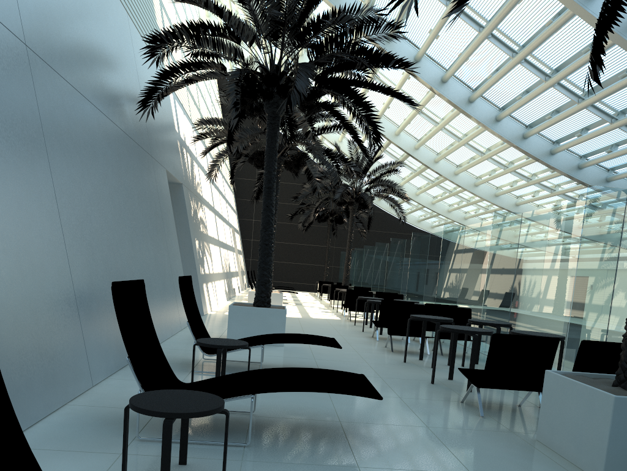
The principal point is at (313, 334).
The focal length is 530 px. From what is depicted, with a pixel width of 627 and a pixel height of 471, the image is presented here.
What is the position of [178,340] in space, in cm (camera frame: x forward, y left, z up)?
(908, 230, -9)

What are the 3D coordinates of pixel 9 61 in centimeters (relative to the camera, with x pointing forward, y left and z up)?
(458, 261, 234)

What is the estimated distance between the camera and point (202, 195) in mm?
16947

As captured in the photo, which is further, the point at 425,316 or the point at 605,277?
the point at 425,316

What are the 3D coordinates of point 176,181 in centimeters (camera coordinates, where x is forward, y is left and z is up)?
(1276, 327, 367)

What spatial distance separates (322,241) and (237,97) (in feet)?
87.5

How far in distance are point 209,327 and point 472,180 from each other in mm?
14819

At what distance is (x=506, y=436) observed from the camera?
4.87 metres

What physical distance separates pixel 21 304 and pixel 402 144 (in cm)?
1952

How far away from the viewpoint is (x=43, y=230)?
188 inches

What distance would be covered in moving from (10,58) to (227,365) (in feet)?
13.3

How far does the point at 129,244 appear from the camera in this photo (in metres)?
7.53

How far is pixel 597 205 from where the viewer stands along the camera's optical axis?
6480 millimetres

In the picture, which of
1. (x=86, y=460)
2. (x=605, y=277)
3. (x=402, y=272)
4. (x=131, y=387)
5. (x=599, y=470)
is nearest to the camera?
(x=86, y=460)

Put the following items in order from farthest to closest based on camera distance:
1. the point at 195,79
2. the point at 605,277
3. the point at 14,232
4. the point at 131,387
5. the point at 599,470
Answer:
1. the point at 195,79
2. the point at 605,277
3. the point at 131,387
4. the point at 14,232
5. the point at 599,470

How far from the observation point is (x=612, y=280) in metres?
6.61

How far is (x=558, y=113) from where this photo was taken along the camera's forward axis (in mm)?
14075

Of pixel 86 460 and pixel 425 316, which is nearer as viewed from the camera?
pixel 86 460

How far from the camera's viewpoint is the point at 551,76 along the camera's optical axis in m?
12.3

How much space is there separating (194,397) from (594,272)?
546 centimetres

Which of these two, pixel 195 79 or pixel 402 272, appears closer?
pixel 195 79

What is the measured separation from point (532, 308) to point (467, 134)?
1178 cm

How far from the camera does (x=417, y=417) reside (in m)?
5.28
